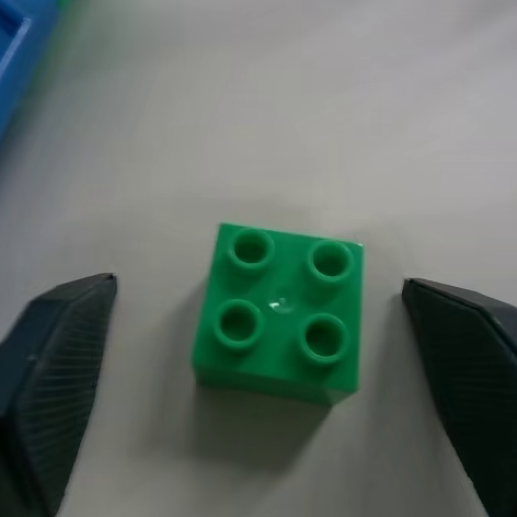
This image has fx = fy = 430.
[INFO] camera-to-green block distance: 3.4 inches.
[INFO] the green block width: 1.2 inches.
